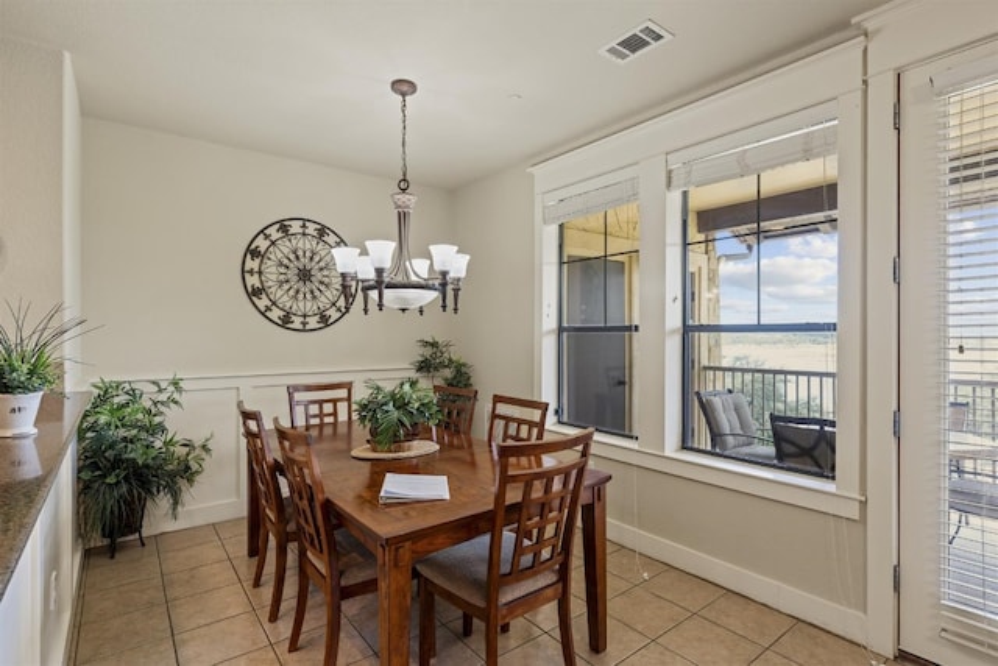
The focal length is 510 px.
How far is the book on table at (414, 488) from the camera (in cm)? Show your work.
Edges: (380, 488), (449, 488)
True size: about 27.4 cm
Size in pixels = 449 - 380 = 69 px
Depth = focal length * true size / size in pixels = 510 * 27.4 / 69 = 202.5 cm
